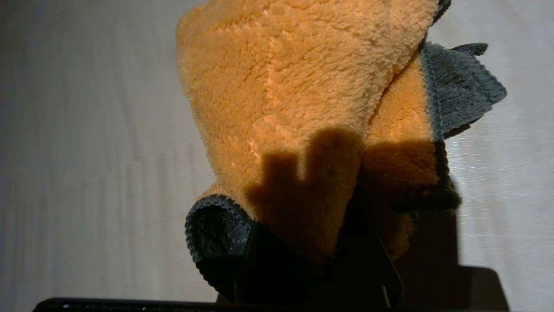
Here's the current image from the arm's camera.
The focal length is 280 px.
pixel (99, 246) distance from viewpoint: 16.6 cm
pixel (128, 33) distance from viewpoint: 17.4 cm
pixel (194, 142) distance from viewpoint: 15.2 cm
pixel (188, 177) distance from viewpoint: 15.1 cm
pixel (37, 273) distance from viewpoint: 18.0 cm
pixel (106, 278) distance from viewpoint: 16.3 cm
